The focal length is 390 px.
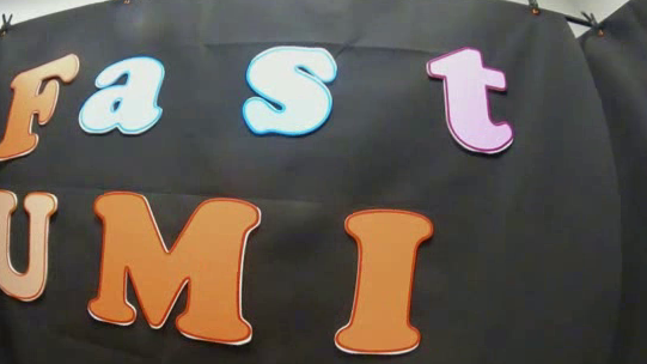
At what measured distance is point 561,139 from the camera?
2.610 feet

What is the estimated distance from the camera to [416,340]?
25.42 inches

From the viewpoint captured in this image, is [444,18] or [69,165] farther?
[444,18]

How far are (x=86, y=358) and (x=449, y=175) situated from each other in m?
0.874

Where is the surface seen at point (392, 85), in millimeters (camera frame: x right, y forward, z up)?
(157, 819, 243)

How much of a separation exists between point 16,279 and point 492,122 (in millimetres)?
1143

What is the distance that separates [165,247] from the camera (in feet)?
2.250

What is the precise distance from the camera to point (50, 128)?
71.3 cm

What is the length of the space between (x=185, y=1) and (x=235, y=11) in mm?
143

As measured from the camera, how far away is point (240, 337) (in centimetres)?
64.5

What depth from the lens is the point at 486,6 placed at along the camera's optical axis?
0.954 meters

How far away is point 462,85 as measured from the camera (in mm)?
854

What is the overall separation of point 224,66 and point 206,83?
0.205 feet

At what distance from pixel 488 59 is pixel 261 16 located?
0.580 m

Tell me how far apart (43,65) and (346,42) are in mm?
787

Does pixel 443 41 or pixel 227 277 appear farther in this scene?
pixel 443 41

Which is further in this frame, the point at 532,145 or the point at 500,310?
the point at 532,145

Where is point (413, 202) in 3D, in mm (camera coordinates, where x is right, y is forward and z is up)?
(175, 729, -44)

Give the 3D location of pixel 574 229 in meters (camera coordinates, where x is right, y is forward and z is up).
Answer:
(0.565, 0.716, -0.102)

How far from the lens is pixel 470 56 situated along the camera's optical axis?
0.894 meters

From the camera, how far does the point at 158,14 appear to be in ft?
2.754
